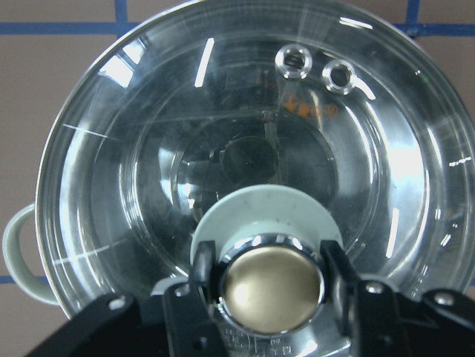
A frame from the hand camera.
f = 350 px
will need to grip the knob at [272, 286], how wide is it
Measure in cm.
3.6 centimeters.
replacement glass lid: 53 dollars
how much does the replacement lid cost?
the replacement lid costs 53 dollars.
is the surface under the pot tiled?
yes, it's sitting on tiles with bluish lines between them.
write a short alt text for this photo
a robot gripper around the knob of a clear lid on a round pot, seen from above.
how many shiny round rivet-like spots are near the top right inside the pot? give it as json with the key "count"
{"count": 2}
